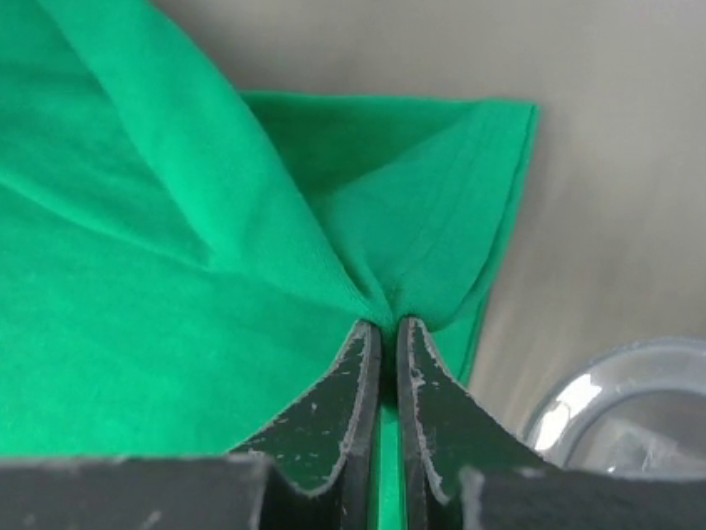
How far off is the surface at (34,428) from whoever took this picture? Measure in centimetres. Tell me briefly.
From the lens, the surface at (34,428) is about 28.6cm away.
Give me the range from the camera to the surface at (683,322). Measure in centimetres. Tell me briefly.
From the viewpoint of this photo, the surface at (683,322) is 24.5cm away.
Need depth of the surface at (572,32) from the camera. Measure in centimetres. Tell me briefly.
Looking through the camera, the surface at (572,32) is about 24.9cm away.
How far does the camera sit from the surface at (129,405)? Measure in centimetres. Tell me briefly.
Measured from the camera, the surface at (129,405) is 28.0cm away.
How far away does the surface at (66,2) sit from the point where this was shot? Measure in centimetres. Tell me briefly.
The camera sees the surface at (66,2) at a depth of 26.8cm.
